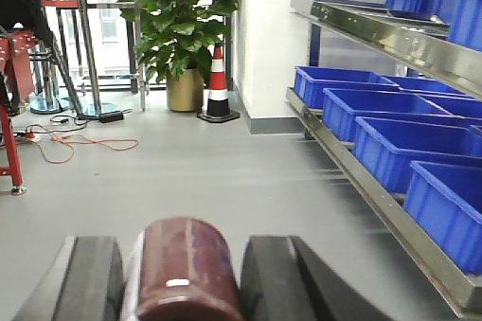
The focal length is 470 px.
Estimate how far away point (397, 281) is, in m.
1.670
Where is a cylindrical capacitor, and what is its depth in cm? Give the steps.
Location: (187, 300)
Edges: (123, 301), (240, 301)
Span in the image = 240 - 123 = 117 px
Real span ~ 2.3 cm
Depth = focal length * real span / span in the image = 470 * 2.3 / 117 = 9.2 cm
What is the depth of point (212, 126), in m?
3.093
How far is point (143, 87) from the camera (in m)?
3.430
